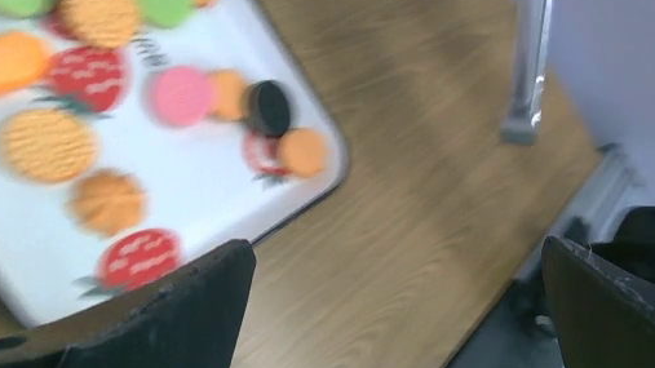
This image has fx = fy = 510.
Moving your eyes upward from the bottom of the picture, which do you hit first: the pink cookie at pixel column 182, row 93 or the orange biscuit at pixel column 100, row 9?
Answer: the pink cookie
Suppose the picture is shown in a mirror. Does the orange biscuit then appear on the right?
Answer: yes
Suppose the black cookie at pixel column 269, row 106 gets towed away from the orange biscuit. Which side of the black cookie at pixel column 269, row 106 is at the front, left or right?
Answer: right
